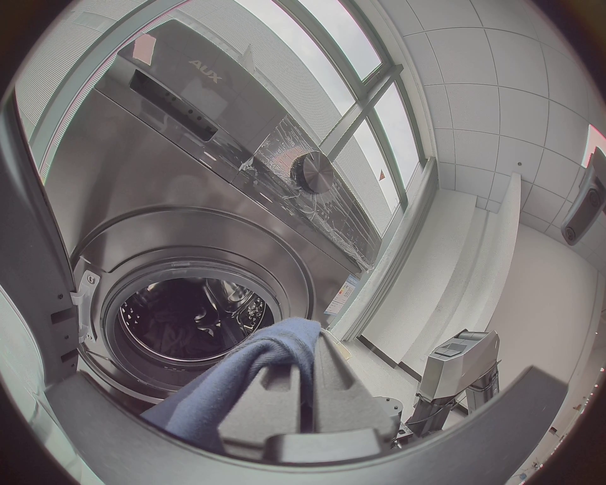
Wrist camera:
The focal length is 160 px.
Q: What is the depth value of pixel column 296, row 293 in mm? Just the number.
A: 298
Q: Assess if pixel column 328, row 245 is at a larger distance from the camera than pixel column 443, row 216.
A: no
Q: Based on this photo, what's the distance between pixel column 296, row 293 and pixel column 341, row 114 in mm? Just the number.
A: 1452
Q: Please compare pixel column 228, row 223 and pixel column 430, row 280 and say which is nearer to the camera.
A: pixel column 228, row 223
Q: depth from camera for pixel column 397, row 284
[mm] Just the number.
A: 2133
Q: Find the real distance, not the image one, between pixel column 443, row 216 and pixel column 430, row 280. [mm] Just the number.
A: 1049
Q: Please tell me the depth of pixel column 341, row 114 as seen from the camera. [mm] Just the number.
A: 1124
